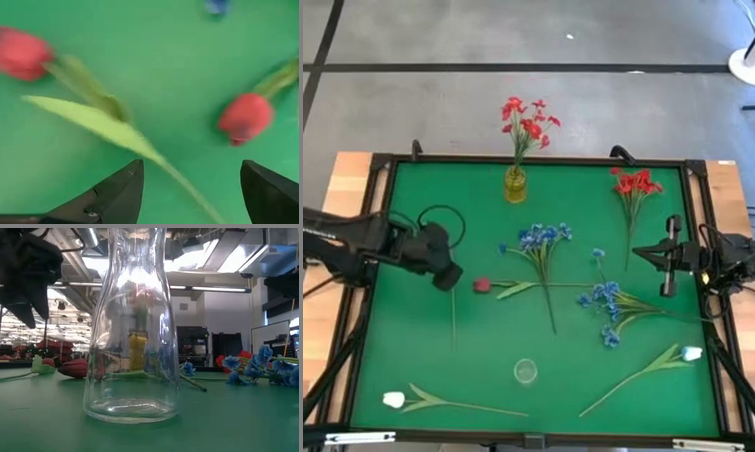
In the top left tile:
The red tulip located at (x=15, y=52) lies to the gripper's left.
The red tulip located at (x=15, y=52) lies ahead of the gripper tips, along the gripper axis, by 6.8 cm.
